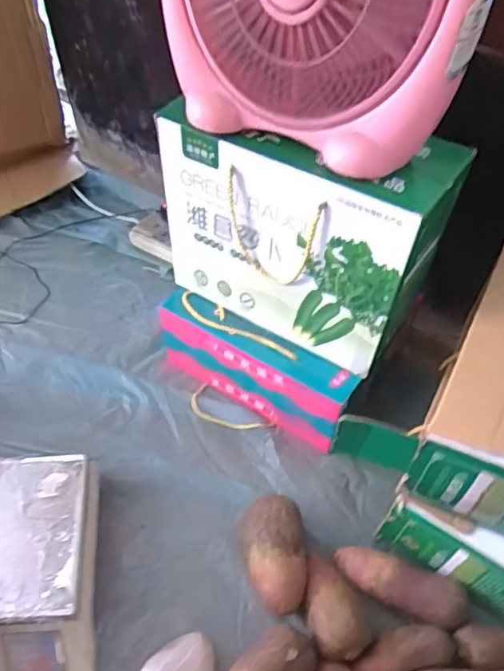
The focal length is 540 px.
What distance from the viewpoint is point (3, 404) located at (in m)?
0.918

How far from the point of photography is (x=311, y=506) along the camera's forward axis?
815mm

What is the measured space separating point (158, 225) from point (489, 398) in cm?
79.4

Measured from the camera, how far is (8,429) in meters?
0.873

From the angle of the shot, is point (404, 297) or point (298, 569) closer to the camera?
point (298, 569)

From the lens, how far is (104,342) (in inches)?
40.61

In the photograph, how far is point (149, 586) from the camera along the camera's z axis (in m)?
0.723

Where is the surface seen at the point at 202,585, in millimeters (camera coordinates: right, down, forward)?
(-70, 360, 716)

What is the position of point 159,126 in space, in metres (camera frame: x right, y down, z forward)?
(-0.119, -0.250, 0.748)

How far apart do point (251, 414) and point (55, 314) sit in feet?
1.562

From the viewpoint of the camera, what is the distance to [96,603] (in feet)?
2.316

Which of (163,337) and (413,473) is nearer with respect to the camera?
(413,473)

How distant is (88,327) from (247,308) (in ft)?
1.236

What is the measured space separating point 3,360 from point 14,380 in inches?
2.15

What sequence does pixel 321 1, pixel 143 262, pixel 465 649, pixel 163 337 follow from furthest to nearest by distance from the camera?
pixel 143 262
pixel 163 337
pixel 465 649
pixel 321 1

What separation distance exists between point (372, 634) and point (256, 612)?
6.28 inches

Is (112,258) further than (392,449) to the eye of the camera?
Yes

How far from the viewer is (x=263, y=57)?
64.0 centimetres

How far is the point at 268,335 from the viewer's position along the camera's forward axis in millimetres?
870

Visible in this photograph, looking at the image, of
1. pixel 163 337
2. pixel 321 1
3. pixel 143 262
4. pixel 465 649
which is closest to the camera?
pixel 321 1

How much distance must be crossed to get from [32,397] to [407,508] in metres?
0.650

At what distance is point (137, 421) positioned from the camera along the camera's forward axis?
0.911 metres

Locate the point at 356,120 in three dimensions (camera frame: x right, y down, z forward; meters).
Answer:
(0.107, -0.214, 0.642)
